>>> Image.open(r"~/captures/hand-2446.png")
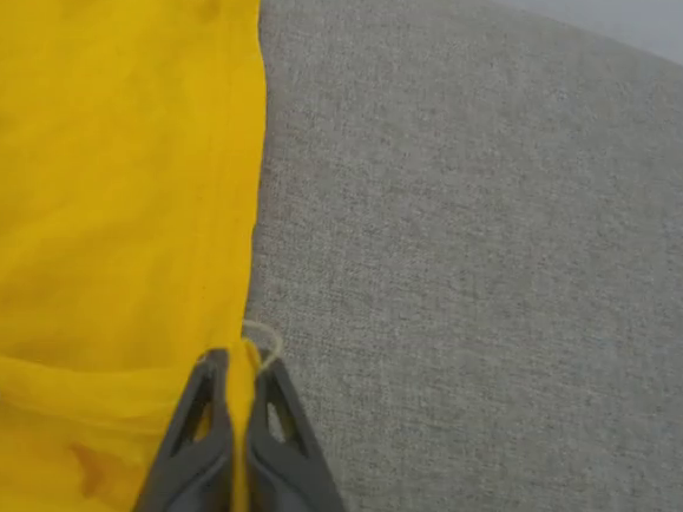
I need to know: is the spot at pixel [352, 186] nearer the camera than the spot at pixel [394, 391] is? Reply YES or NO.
NO
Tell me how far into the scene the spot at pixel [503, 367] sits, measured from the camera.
About 7.2 in
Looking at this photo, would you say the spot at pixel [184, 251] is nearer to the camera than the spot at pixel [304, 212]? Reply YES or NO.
YES
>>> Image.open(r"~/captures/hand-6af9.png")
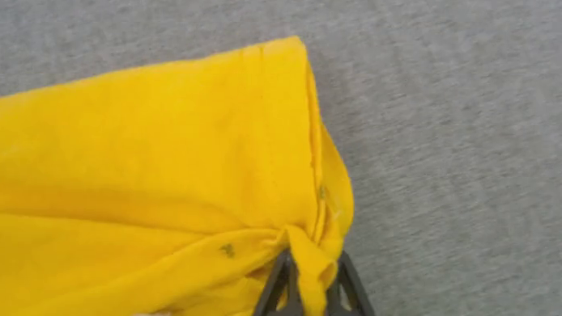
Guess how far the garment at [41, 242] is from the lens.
About 4.3 in
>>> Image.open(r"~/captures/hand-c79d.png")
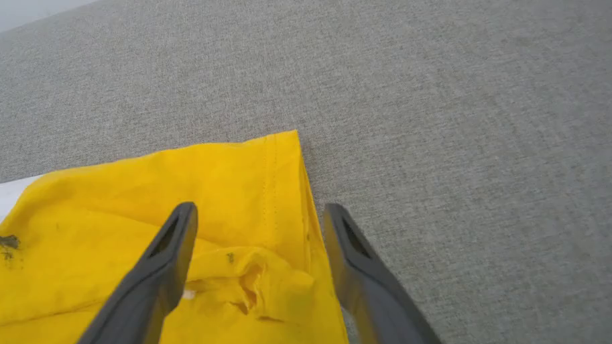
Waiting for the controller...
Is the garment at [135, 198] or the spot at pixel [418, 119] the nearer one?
The garment at [135, 198]
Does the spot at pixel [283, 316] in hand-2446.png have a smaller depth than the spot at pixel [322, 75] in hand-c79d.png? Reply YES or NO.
YES
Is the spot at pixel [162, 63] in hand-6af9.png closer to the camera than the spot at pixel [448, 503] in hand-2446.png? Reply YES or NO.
YES
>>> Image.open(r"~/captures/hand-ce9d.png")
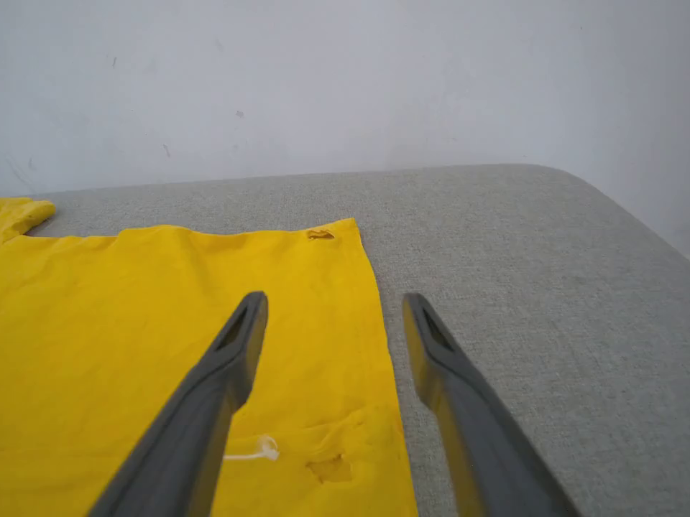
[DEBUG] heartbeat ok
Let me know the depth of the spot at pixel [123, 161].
About 21.0 in
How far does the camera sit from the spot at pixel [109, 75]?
About 18.1 in
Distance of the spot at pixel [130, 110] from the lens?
About 19.2 in
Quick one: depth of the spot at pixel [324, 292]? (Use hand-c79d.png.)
About 5.4 in
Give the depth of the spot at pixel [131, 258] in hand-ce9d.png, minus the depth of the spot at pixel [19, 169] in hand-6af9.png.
6.0 in
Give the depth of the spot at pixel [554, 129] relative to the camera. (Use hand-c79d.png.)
About 6.9 in
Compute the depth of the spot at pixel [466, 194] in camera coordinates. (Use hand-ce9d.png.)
About 14.2 in
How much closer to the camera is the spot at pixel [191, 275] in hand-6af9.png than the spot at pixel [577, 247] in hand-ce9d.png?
7.2 in
